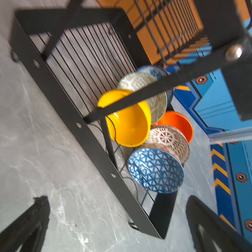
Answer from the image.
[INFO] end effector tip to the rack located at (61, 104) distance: 0.171 metres
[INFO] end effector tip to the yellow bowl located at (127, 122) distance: 0.209 metres
